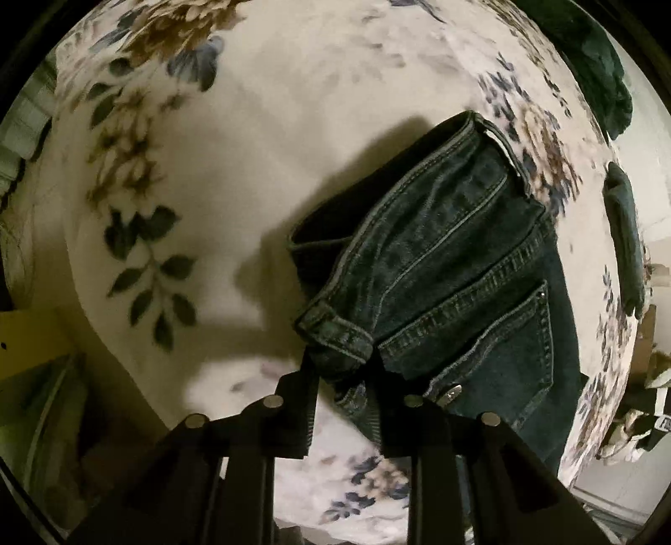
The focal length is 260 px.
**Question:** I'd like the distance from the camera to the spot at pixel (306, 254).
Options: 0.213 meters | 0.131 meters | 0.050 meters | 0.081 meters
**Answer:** 0.131 meters

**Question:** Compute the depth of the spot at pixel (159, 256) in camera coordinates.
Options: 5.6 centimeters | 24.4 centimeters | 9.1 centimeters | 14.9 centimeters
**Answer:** 14.9 centimeters

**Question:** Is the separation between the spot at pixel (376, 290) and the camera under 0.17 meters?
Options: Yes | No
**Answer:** Yes

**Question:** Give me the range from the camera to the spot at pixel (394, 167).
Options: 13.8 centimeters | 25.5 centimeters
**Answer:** 13.8 centimeters

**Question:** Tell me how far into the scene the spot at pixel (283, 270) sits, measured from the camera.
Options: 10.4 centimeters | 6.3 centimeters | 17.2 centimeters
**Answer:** 17.2 centimeters

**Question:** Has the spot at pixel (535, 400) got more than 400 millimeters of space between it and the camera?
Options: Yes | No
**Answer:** No

